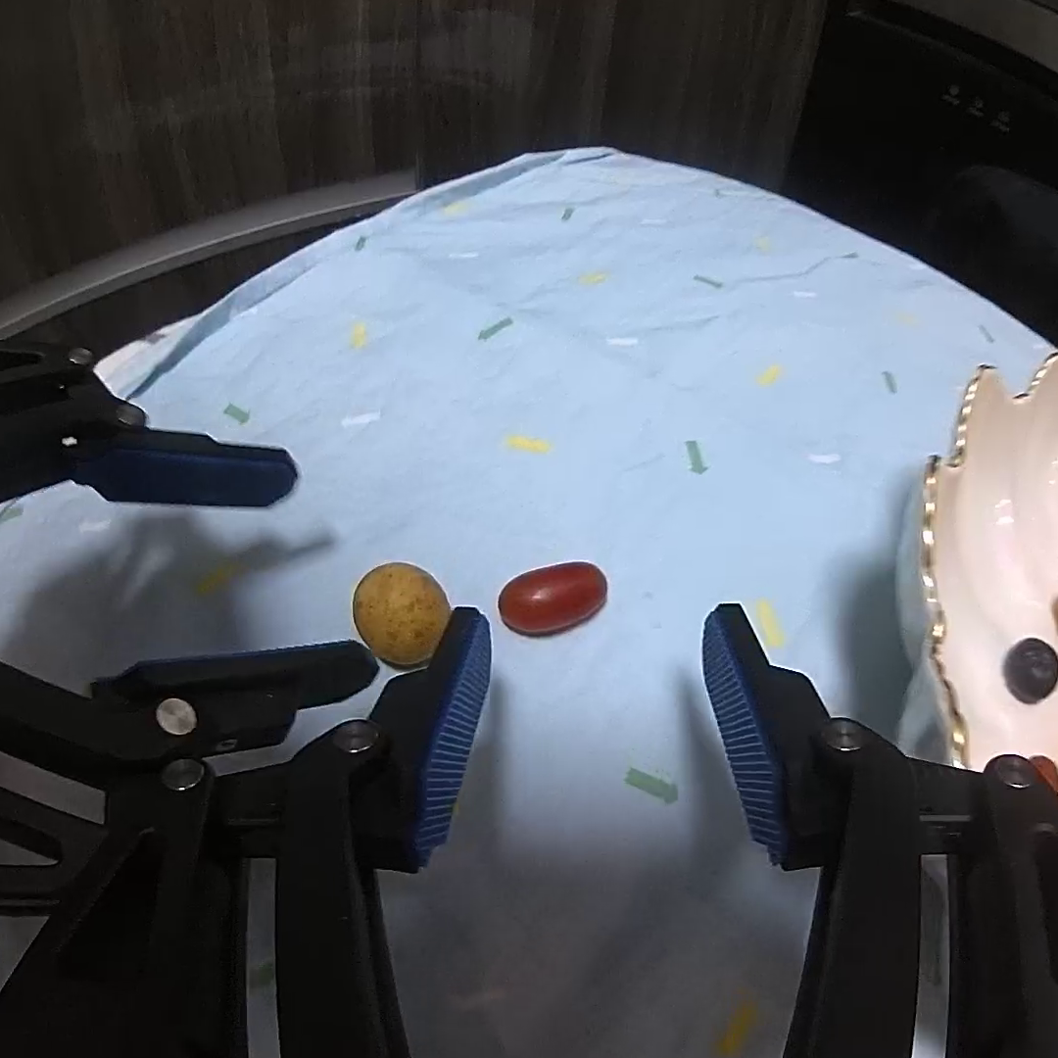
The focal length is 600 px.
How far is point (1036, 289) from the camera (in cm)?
38.9
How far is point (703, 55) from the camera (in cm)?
50.0
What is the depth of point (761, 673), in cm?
9.7
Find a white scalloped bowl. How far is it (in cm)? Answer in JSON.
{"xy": [1005, 519], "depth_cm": 17.5}
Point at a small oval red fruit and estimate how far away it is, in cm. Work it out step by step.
Pixel: (553, 599)
Edge pixels: (545, 567), (561, 631)
Size in pixels = √((561 - 545)² + (631 - 567)²) = 66 px
Physical size ≈ 1.8 cm
Distance = focal length · physical size / size in pixels = 600 · 1.8 / 66 = 16.4 cm
